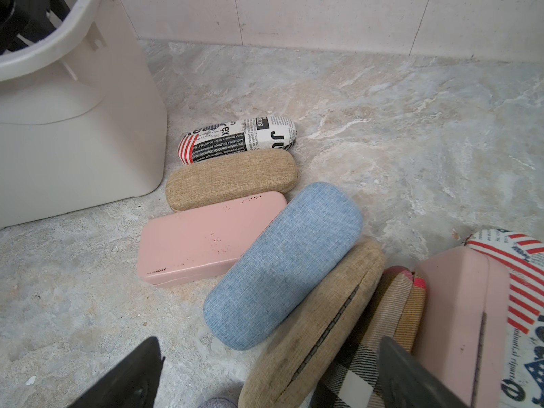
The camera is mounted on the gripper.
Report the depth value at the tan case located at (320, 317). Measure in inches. 6.3 inches
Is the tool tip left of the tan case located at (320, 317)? yes
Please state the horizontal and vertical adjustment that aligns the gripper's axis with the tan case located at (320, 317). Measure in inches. 1.5 inches to the right, 1.7 inches down
